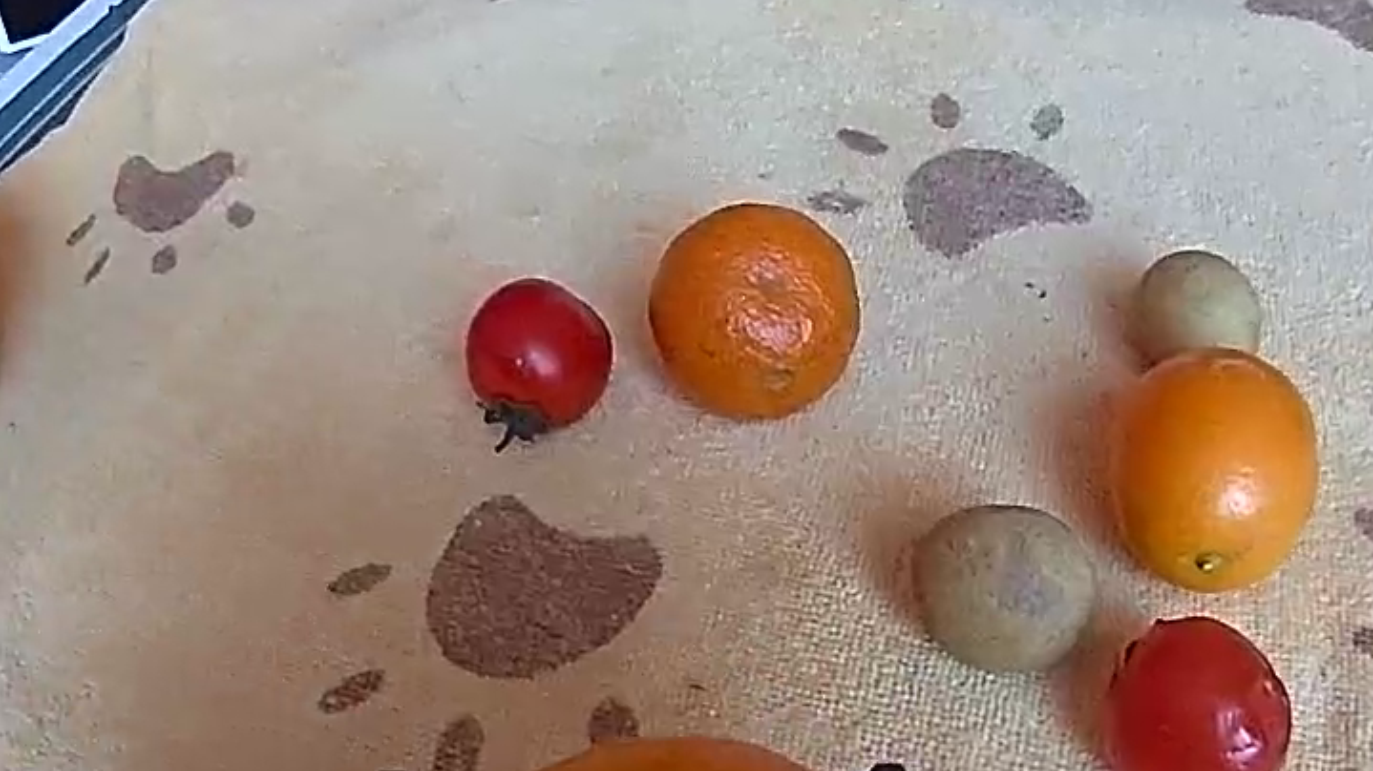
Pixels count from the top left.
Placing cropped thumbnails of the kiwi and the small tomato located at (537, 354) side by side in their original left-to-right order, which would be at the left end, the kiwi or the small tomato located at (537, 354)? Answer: the small tomato
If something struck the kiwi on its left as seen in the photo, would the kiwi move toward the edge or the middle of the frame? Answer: the edge
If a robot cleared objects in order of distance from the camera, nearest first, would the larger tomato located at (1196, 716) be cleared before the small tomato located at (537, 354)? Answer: yes
